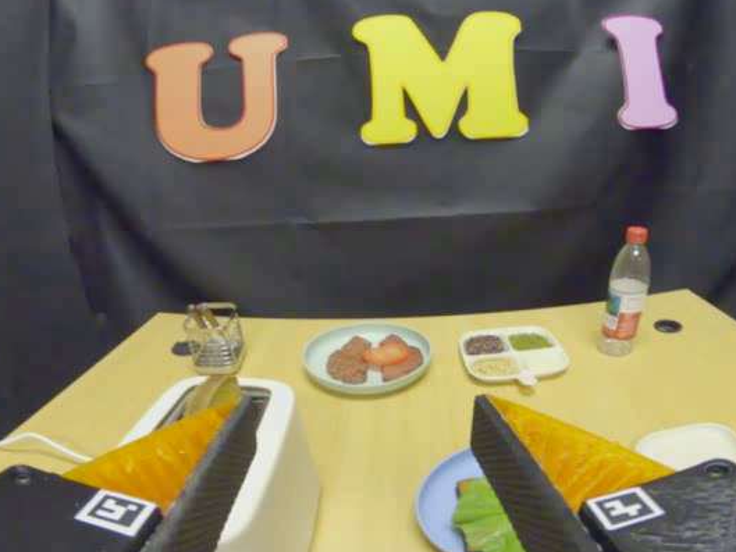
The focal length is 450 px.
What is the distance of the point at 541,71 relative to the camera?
80.3cm

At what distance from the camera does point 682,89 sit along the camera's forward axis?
0.769m

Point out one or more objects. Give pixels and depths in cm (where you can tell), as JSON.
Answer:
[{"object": "tan bread slice", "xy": [209, 391]}, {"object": "white plastic toaster", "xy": [280, 510], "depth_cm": 28.4}, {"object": "round blue plate", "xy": [440, 504], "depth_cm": 39.5}]

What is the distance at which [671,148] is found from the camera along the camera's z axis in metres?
0.833

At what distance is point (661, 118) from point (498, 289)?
60.1cm

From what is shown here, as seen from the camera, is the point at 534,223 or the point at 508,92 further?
the point at 534,223

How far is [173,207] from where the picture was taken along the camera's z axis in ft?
2.919

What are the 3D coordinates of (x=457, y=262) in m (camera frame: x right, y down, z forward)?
(0.190, -0.031, 0.951)

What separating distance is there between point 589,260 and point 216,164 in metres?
0.865

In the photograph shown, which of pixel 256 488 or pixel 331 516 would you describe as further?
pixel 331 516

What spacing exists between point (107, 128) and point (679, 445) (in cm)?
118.1

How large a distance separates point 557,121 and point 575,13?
11.87 inches

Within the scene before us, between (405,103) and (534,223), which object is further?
(534,223)

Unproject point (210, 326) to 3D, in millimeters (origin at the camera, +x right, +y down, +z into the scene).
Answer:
(-237, 93, 651)

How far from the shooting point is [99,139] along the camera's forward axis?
797mm

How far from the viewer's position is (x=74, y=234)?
0.846 m

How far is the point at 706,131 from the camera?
2.615ft

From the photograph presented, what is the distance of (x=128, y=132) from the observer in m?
0.820
